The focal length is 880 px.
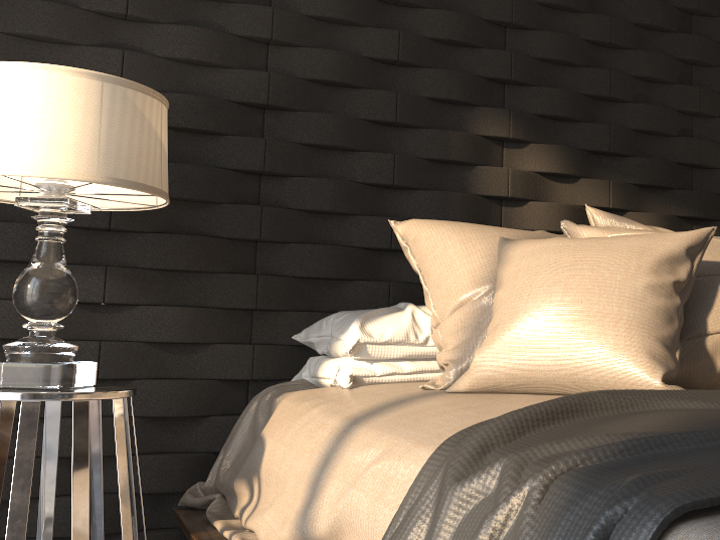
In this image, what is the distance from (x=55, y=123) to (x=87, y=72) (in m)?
0.12

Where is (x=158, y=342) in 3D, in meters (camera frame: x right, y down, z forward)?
(-0.54, 0.19, 2.52)

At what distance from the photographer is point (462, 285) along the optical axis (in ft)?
7.02

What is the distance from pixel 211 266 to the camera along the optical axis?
257 centimetres

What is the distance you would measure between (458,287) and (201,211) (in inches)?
33.2

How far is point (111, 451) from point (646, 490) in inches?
73.7

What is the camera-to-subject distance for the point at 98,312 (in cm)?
251

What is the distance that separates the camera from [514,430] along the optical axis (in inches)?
47.6

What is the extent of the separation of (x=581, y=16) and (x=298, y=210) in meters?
1.25

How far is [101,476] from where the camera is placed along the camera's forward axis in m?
2.14

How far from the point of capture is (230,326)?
102 inches

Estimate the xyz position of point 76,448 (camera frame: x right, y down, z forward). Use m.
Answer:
(-0.54, 0.34, 1.82)

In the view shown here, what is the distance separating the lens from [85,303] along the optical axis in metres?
2.50

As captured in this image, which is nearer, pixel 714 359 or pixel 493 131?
pixel 714 359

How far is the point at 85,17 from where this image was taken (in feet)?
8.26

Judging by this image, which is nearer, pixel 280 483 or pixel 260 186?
pixel 280 483

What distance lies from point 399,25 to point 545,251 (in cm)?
122

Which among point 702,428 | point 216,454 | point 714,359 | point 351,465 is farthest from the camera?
point 216,454

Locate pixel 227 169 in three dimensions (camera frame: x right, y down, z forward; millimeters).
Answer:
(-376, -292, 2623)

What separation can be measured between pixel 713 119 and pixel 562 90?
68cm

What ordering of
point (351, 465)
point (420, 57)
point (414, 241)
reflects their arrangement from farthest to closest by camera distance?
point (420, 57)
point (414, 241)
point (351, 465)

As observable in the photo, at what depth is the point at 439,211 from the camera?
9.15ft
